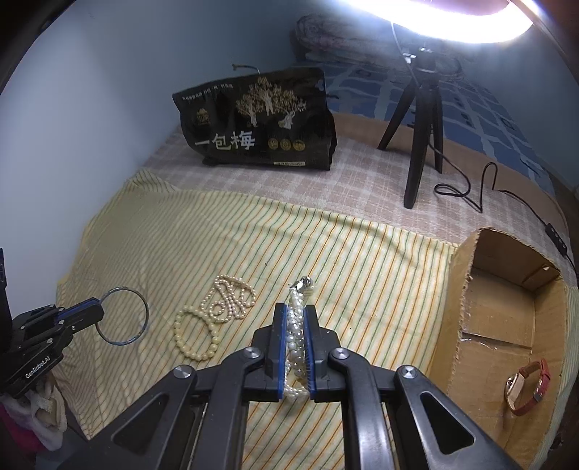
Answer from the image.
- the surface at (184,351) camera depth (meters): 0.203
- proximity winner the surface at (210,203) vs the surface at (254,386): surface at (254,386)
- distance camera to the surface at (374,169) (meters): 0.296
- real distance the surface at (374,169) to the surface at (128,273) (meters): 0.397
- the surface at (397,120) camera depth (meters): 0.251
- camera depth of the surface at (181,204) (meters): 0.310
